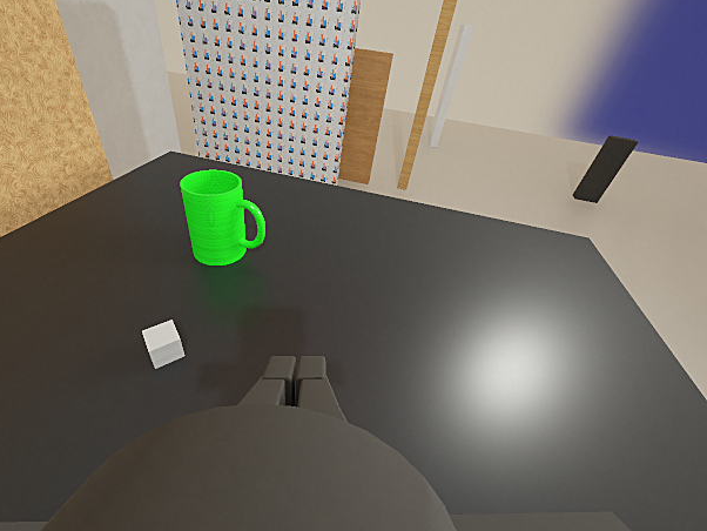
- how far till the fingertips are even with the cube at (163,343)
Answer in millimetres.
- 174 mm.
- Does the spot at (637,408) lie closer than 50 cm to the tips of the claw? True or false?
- True.
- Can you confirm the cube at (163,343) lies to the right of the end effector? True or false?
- False.
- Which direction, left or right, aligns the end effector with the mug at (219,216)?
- Left.
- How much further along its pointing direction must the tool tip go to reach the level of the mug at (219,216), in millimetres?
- 274 mm.
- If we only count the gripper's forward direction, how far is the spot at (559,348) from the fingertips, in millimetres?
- 242 mm.
